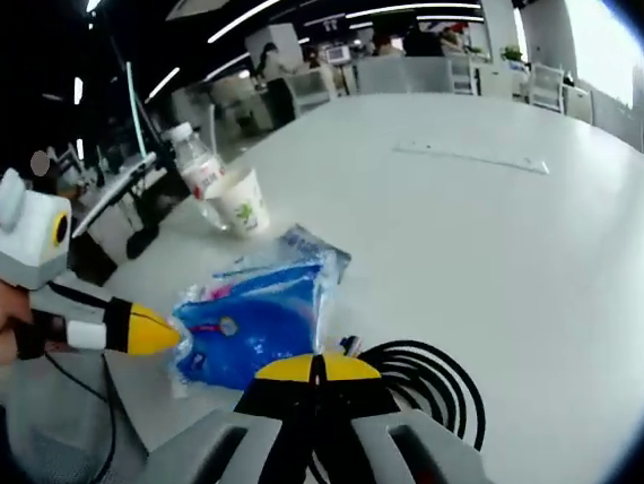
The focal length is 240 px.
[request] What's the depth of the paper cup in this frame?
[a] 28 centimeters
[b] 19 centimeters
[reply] a
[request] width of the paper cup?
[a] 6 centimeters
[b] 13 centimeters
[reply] a
